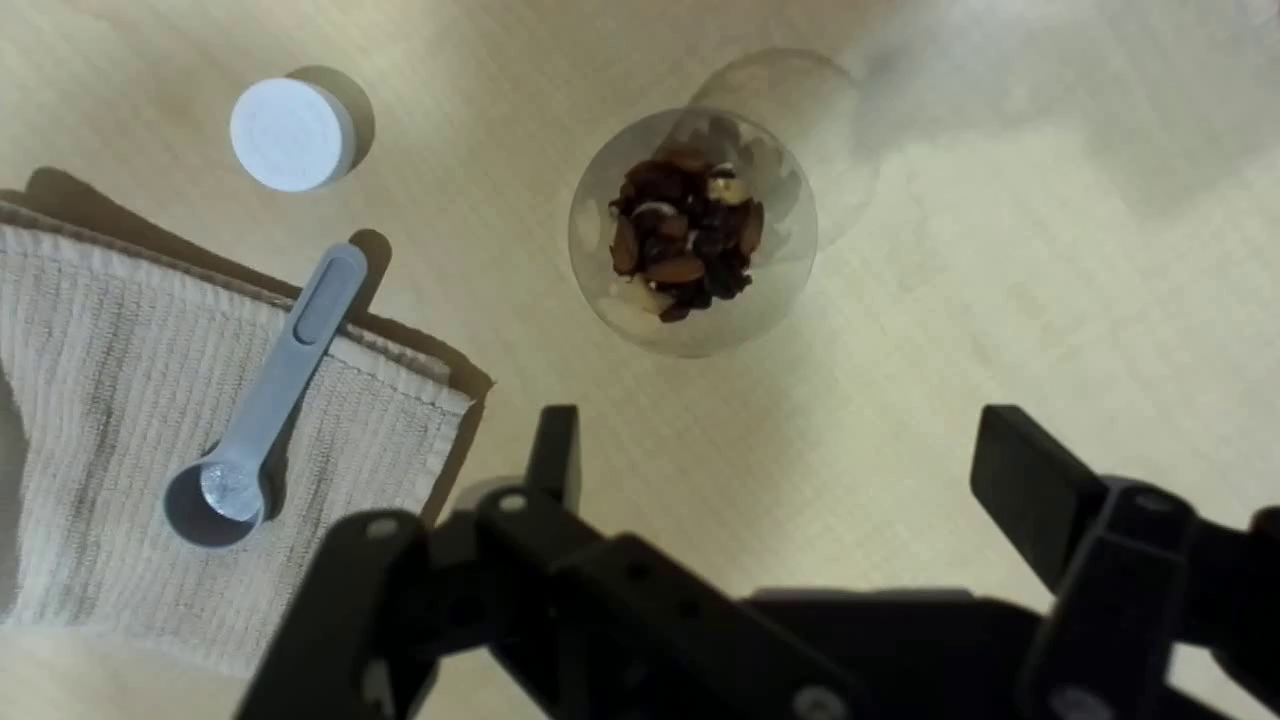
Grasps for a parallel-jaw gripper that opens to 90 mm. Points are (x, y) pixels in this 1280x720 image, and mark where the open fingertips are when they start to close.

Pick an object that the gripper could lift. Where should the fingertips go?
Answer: [[194, 422], [301, 466]]

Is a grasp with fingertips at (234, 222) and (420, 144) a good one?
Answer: No

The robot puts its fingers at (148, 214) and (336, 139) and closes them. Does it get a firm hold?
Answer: No

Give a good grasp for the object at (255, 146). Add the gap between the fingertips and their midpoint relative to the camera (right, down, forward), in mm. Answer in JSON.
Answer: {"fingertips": [[301, 53], [304, 214]], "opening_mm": 64, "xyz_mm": [-143, -94, 306]}

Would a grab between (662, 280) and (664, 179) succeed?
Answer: No

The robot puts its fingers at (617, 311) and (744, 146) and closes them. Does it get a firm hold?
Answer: Yes

